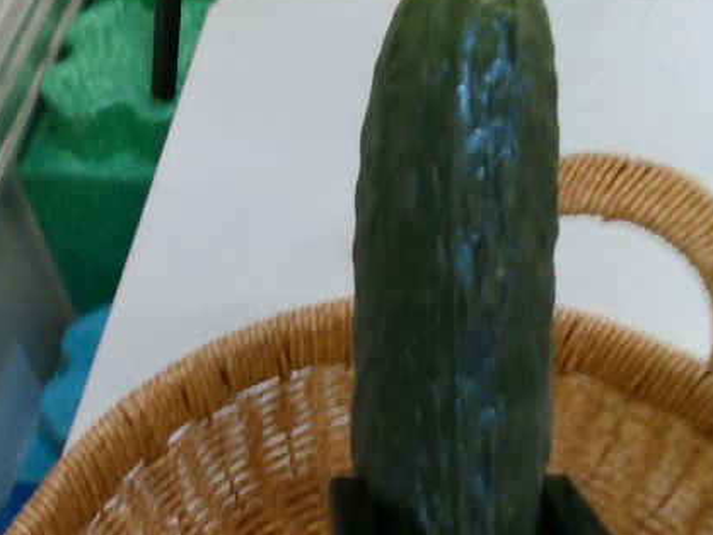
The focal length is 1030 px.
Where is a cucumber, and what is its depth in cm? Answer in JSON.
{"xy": [457, 179], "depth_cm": 14.9}
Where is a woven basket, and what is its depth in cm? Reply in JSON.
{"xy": [203, 472], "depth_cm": 35.4}
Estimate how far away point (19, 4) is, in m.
0.69
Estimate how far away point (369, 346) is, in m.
0.16
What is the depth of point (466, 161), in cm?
14.9
